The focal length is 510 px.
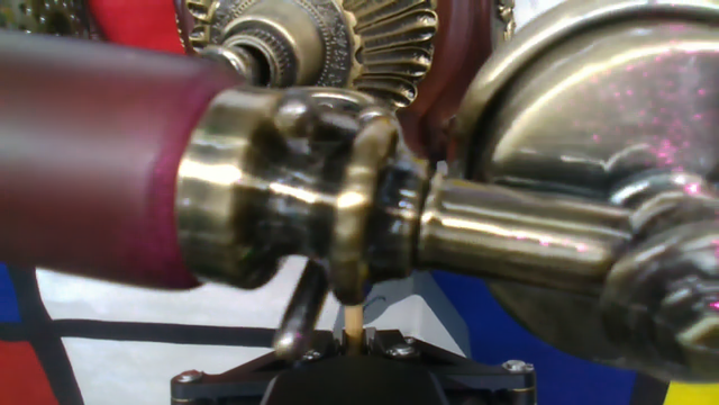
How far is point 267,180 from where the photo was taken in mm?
62

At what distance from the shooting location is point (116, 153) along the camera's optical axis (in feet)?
0.198

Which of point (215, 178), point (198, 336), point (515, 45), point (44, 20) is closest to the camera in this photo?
point (215, 178)

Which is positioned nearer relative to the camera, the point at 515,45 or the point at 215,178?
the point at 215,178

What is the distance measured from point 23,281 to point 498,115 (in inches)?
18.28

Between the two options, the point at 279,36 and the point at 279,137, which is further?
the point at 279,36

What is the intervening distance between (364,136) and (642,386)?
1.397 feet

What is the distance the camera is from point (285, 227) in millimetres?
63

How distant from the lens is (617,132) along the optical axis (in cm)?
6.7

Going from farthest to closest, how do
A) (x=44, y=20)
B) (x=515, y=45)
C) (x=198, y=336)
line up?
(x=198, y=336)
(x=44, y=20)
(x=515, y=45)

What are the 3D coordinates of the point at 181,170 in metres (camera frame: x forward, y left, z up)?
(0.061, 0.022, 0.003)

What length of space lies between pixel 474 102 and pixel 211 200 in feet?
0.162

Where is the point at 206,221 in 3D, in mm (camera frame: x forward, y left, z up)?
(61, 19, -3)

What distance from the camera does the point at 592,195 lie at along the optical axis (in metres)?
0.071

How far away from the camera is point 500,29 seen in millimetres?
259

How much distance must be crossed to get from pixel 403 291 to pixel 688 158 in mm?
284

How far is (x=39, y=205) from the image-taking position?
62 millimetres

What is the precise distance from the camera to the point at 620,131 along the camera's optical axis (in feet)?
0.219

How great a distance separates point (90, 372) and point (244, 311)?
0.173m

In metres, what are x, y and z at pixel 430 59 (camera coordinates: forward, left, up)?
(0.209, -0.028, 0.057)

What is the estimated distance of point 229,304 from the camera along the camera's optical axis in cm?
41.0

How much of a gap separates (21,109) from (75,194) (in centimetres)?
1.2
